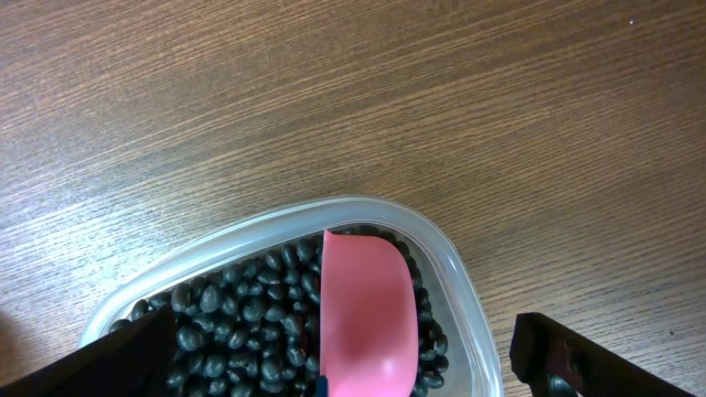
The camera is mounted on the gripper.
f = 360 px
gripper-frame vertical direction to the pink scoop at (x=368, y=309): down
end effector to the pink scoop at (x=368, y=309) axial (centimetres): 3
